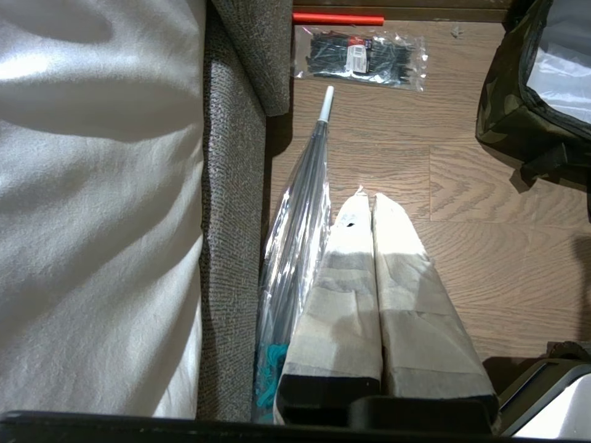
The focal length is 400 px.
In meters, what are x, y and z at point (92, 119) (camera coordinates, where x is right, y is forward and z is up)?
(-0.098, 0.201, 0.049)

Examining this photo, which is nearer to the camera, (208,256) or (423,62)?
(208,256)

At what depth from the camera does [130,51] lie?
0.765 ft

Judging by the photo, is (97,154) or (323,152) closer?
(97,154)

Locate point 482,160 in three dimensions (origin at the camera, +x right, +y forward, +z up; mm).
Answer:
(320, 663, 105)

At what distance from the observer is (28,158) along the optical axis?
6.42 inches

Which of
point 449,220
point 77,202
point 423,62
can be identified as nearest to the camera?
point 77,202

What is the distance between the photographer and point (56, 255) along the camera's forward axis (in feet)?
0.578

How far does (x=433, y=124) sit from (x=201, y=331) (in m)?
0.546

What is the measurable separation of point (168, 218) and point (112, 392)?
111 millimetres

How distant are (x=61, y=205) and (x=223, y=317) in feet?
0.750

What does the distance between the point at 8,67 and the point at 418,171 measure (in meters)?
0.604

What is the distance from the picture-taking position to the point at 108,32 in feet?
0.707

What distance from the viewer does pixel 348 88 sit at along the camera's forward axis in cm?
71.3

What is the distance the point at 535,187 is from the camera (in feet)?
2.117

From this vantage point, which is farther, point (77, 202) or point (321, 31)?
point (321, 31)

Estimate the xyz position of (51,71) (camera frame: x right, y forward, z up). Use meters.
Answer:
(-0.100, 0.173, 0.062)

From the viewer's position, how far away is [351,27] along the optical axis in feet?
2.391

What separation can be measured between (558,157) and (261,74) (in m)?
0.434

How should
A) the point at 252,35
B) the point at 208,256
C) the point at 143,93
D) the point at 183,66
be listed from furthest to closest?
the point at 252,35, the point at 208,256, the point at 183,66, the point at 143,93

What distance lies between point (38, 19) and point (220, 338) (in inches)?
11.06

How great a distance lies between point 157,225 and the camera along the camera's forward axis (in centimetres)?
26.1

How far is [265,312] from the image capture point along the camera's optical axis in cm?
58.8
